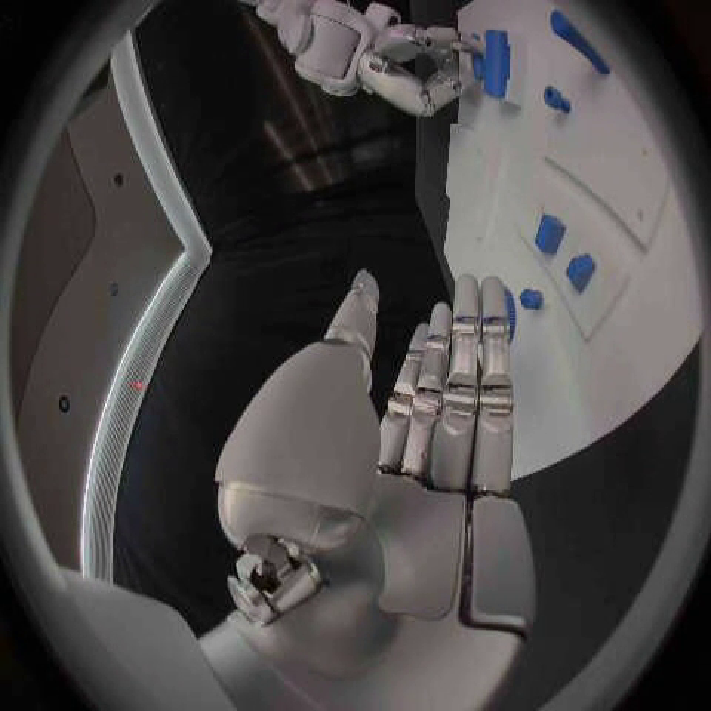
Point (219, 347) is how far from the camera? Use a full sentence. The z-distance from the camera to point (219, 347) is 103.4 cm.
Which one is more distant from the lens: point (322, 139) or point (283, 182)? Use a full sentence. As for point (322, 139) and point (283, 182), the farther away is point (283, 182).
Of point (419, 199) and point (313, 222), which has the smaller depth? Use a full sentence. Between point (419, 199) and point (313, 222), the one that comes first in depth is point (419, 199).
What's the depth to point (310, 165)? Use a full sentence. The depth at point (310, 165) is 99.4 cm.
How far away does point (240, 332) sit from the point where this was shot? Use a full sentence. The camera is separated from point (240, 332) by 103.0 cm.
